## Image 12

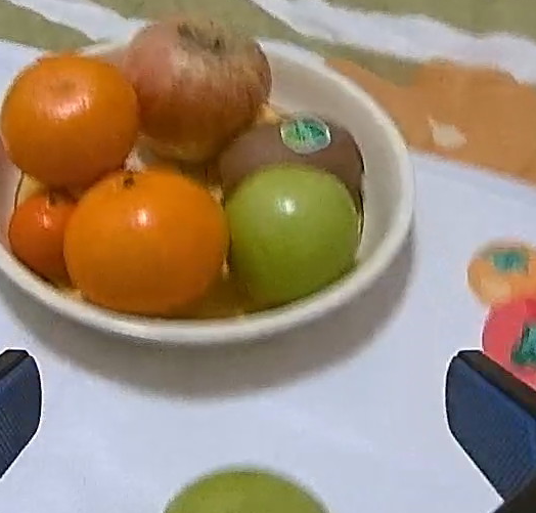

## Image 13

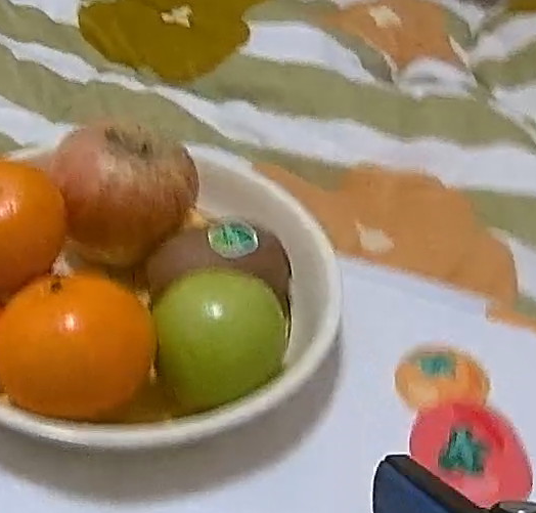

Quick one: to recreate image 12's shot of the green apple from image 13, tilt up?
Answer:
no
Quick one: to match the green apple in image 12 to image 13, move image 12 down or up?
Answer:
down
